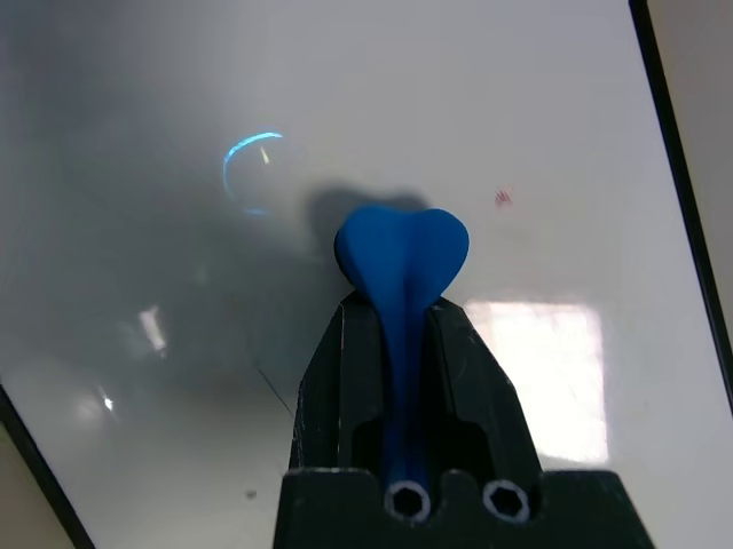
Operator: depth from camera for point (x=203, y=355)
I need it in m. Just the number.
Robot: 0.122
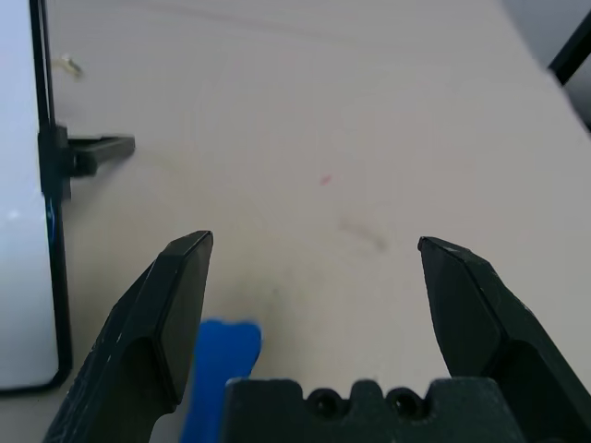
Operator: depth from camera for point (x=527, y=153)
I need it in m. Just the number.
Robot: 0.287
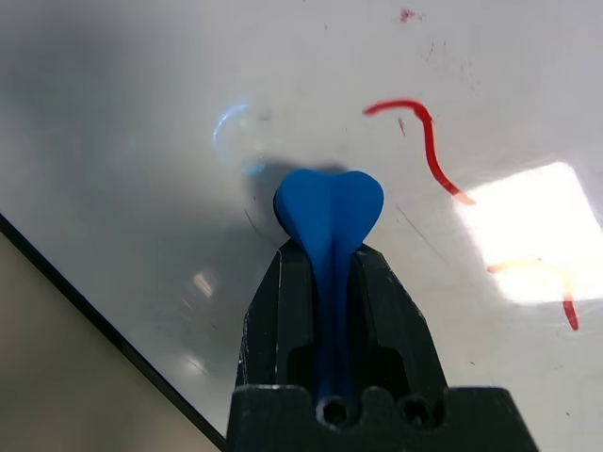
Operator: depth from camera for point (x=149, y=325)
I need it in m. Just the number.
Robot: 0.134
